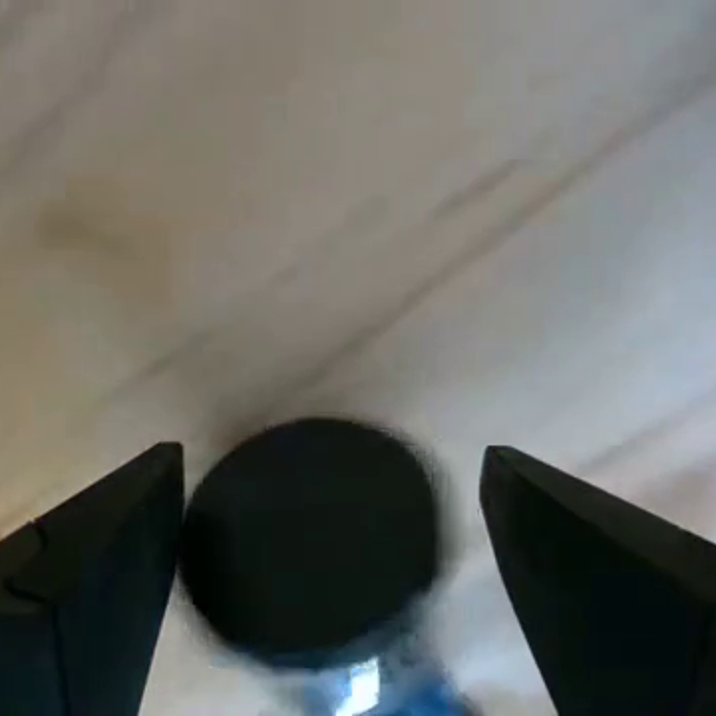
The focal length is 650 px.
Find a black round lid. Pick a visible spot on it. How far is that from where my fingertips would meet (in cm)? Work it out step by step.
Where the fingertips would meet: at (336, 473), depth: about 10.9 cm
Black round lid: at (309, 549), depth: about 10.1 cm
Forward = object depth - fingertip depth = 10.1 - 10.9 = -0.8 cm
Right of the fingertips: about -0.5 cm
Down from the fingertips: about 1.1 cm
Distance = sqrt(forward^2 + right^2 + down^2) = sqrt((-0.8)^2 + (-0.5)^2 + 1.1^2) = 1.4 cm
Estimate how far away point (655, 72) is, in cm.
9.7
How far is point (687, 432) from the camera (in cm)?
14.3
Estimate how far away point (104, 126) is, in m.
0.09
